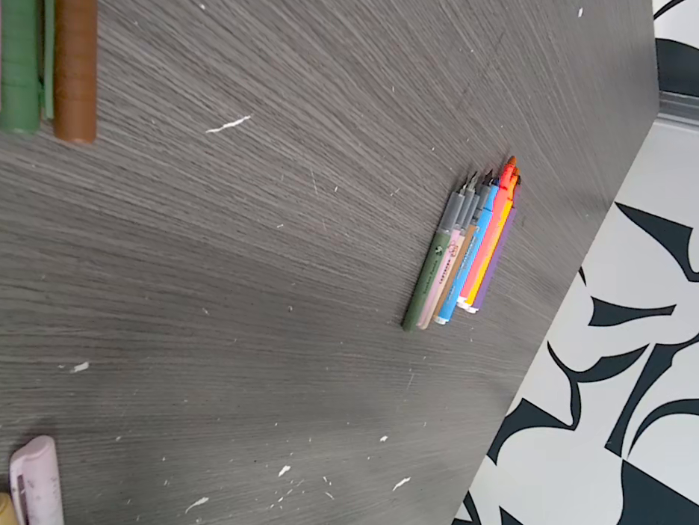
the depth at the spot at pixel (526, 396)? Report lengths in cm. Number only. 82.2
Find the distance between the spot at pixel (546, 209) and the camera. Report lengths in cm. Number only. 56.1
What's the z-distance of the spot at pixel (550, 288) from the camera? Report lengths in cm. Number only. 69.5
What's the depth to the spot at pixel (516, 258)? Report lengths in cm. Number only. 55.0
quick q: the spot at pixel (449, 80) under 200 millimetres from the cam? No
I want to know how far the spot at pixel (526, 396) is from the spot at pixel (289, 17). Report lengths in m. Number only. 0.739
